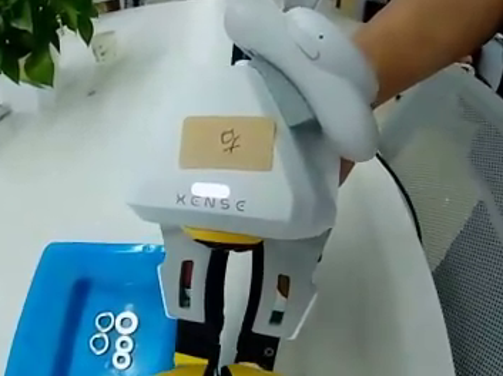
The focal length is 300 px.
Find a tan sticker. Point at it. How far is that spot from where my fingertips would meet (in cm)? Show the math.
Where the fingertips would meet: pixel (224, 370), depth ≈ 11.6 cm
Tan sticker: pixel (232, 143), depth ≈ 7.7 cm
Forward = object depth − fingertip depth = 7.7 − 11.6 = -3.9 cm
Right of the fingertips ≈ 0.1 cm
Down from the fingertips ≈ -8.1 cm
Straight-line distance = √(forward² + right² + down²) = √((-3.9)² + 0.1² + (-8.1)²) = 9.0 cm
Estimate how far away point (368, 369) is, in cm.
19.7
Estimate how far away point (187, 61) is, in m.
0.585
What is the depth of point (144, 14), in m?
1.064
